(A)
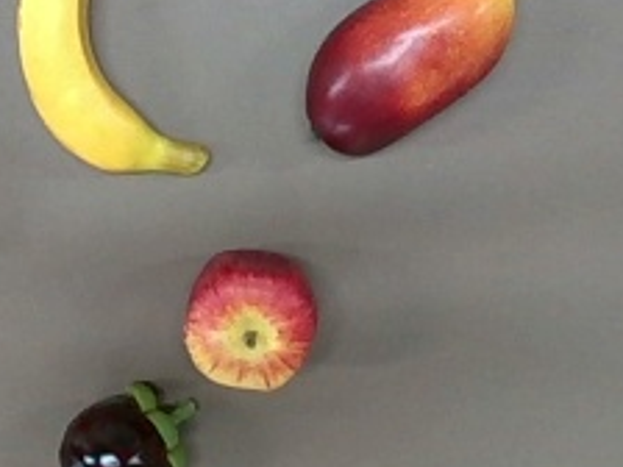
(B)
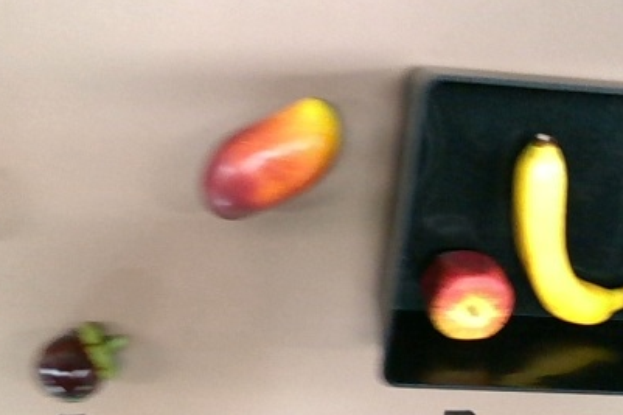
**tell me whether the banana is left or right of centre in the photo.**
right

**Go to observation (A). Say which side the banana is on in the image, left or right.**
left

